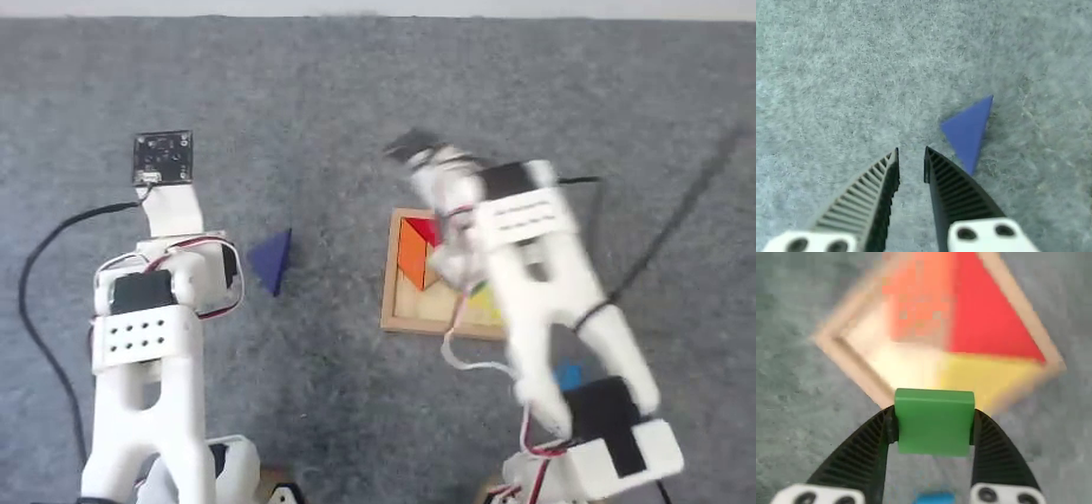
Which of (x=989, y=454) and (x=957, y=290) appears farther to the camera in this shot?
(x=957, y=290)

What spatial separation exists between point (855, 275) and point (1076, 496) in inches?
10.37

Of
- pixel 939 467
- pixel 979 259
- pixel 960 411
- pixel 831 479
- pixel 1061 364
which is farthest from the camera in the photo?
pixel 939 467

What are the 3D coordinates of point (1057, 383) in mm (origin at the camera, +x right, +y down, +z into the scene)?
(97, 4, 178)

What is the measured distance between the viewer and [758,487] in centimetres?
21.0

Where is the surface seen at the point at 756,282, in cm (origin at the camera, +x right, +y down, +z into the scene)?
(-10.8, -6.0, 14.7)

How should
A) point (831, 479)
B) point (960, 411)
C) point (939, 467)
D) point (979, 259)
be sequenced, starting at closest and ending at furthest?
point (831, 479)
point (960, 411)
point (979, 259)
point (939, 467)

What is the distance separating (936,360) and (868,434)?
0.080 meters

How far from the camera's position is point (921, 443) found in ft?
0.419

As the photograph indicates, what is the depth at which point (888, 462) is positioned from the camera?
20.0 cm

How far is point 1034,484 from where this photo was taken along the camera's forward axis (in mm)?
80

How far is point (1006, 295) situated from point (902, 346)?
74 millimetres

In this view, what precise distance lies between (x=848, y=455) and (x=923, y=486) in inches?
5.52

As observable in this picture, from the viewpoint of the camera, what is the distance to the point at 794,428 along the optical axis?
187mm

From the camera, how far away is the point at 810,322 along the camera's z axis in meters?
0.158

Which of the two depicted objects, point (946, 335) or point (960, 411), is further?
point (946, 335)

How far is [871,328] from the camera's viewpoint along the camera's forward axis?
157 mm

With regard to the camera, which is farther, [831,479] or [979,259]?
[979,259]

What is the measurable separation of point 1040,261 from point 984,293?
4.1 centimetres

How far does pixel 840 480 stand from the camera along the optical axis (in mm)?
79

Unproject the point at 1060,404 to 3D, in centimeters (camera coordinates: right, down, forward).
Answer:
(10.2, 2.0, 18.4)

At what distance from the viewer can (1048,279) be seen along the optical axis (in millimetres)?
152
